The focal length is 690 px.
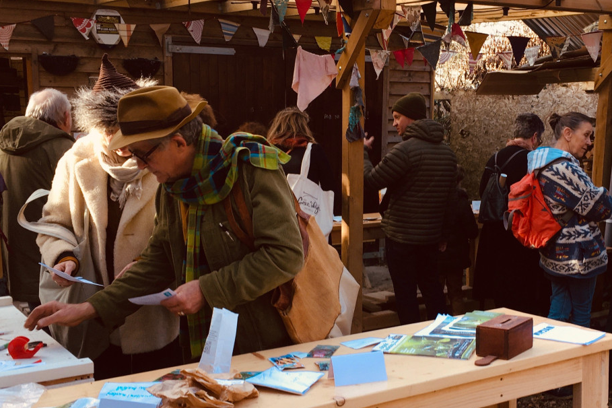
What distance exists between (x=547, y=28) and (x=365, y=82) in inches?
109

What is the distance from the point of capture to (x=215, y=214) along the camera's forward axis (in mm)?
2276

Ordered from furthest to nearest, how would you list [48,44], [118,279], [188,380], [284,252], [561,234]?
[48,44] > [561,234] > [118,279] > [284,252] > [188,380]

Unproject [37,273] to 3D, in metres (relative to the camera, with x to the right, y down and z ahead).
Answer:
(-1.72, 0.44, 4.42)

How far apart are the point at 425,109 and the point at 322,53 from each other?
3.31 metres

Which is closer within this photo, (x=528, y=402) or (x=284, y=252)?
(x=284, y=252)

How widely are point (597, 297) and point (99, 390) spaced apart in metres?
4.94

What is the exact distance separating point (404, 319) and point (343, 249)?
67 cm

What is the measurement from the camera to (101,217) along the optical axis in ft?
9.40

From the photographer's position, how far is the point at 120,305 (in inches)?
98.4

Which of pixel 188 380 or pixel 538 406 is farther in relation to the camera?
pixel 538 406

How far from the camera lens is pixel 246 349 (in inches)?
93.9

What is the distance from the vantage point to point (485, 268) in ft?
18.0

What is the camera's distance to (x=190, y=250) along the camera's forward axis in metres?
2.31

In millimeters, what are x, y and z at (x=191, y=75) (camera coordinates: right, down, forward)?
(-1193, -1337, 7218)

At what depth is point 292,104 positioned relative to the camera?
792cm

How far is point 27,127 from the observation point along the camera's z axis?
14.2 feet

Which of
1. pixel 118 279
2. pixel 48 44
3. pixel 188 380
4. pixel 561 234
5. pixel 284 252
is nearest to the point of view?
pixel 188 380

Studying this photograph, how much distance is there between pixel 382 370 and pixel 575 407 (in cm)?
85

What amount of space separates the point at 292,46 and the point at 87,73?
265cm

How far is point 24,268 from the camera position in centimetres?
442

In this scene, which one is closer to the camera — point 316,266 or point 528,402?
point 316,266

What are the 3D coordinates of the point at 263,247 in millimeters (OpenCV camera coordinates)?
(-134, 137, 2185)
